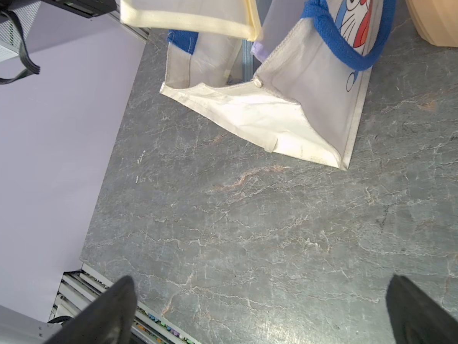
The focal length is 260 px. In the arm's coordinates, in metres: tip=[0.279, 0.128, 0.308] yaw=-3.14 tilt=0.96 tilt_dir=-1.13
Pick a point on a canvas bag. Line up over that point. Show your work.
Canvas bag: at (295, 111)
Going straight down, the gripper lands at: (380, 266)
Offset right in the picture ≈ -0.039 m
Offset up in the picture ≈ 0.142 m
Picture right, in the arm's axes = (cos(yaw), sin(yaw)) = (cos(-3.14), sin(-3.14)) = (-1.000, -0.002)
Picture up, in the arm's axes = (-sin(yaw), cos(yaw)) = (0.002, -1.000)
Move = offset right × picture right + offset up × picture up = -0.039 × (-1.000, -0.002) + 0.142 × (0.002, -1.000) = (0.039, -0.142) m
New position = tip + move = (0.279, 0.128) + (0.039, -0.142) = (0.318, -0.014) m
Length of the move = √(0.039² + (-0.142)²) = 0.147 m
Lined up before moving (within 0.02 m)? 0.147 ≥ 0.02, so no
